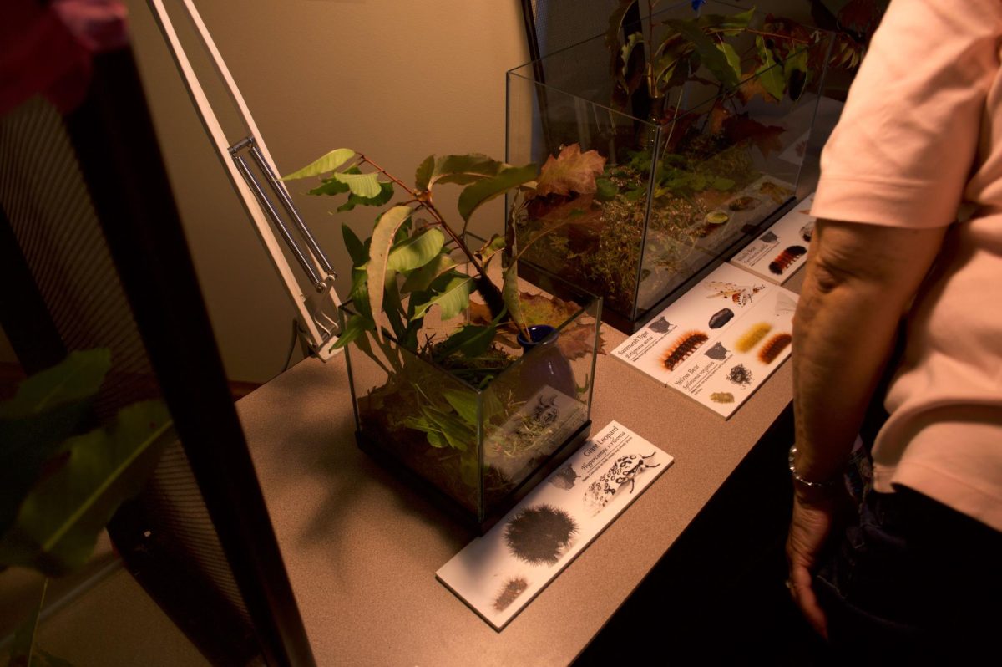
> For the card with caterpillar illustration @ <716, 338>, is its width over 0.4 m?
no
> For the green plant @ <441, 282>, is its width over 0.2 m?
yes
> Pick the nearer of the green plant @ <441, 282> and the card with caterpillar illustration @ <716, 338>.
the green plant
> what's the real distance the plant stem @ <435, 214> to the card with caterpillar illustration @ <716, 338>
roughly 0.62 m
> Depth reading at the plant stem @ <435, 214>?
roughly 1.42 m
